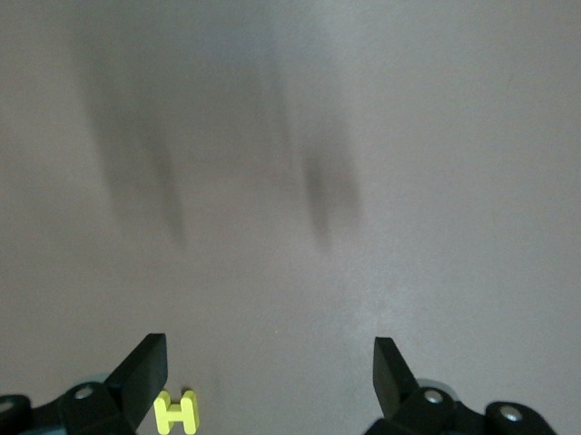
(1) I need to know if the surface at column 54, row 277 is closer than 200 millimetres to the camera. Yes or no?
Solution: No.
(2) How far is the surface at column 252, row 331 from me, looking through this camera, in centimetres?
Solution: 24.8 centimetres.
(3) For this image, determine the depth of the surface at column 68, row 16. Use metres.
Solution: 0.213 metres.
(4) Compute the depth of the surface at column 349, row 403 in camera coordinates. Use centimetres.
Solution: 25.6 centimetres.
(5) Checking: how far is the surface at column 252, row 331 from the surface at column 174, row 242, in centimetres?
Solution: 8.2 centimetres.
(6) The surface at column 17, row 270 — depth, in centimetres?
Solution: 24.7 centimetres.
